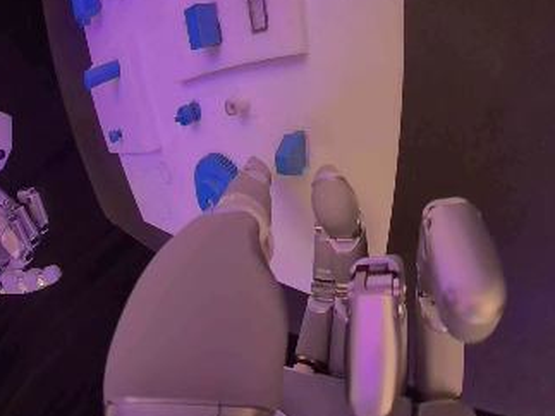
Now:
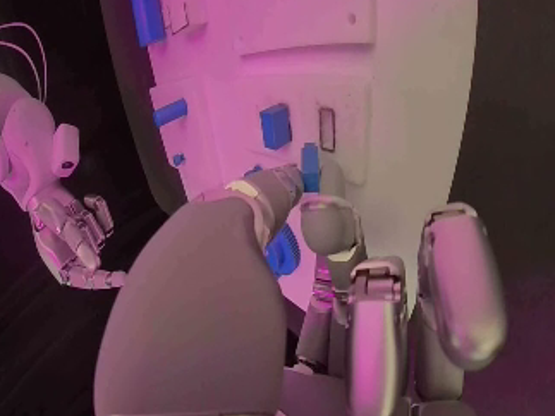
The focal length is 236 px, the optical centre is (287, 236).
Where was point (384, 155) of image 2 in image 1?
[322, 12]
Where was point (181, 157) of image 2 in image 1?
[117, 133]
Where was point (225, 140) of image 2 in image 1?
[159, 89]
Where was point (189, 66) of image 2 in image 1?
[122, 24]
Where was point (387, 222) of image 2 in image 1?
[340, 97]
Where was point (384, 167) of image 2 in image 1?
[324, 27]
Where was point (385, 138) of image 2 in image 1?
out of view
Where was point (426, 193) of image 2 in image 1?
[379, 37]
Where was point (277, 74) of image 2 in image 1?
out of view
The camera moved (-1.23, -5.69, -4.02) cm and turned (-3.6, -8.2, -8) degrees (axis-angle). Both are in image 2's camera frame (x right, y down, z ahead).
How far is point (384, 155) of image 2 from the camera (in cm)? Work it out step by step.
Match in image 1: (322, 12)
Lens distortion: too large to triangulate
Estimated depth ≈ 13.1 cm
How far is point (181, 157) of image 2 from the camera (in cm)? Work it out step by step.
Match in image 1: (117, 133)
Lens distortion: too large to triangulate
Estimated depth ≈ 29.2 cm
